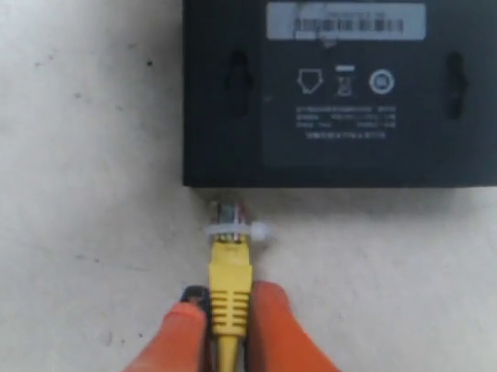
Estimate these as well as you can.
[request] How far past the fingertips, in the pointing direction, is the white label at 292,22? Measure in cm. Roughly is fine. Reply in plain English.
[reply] The fingertips would draw even with the white label at 292,22 after a forward move of 2 centimetres.
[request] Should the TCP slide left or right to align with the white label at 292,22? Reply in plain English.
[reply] Relative to my fingers, the white label at 292,22 is on my right.
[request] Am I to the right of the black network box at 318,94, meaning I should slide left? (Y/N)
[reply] N
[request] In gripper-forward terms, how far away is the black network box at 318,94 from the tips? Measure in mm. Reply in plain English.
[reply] In the gripper's forward direction, the gap from the tips to the black network box at 318,94 measures 13 millimetres.
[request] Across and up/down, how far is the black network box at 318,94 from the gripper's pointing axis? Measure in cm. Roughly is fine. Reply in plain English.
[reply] The alignment correction needed for the black network box at 318,94 in the gripper's own frame is 2 centimetres to the right and 6 centimetres up.
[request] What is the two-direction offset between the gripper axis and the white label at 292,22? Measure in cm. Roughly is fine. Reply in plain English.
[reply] The in-plane displacement from the gripper axis to the white label at 292,22 amounts to 2 centimetres to the right and 7 centimetres up.
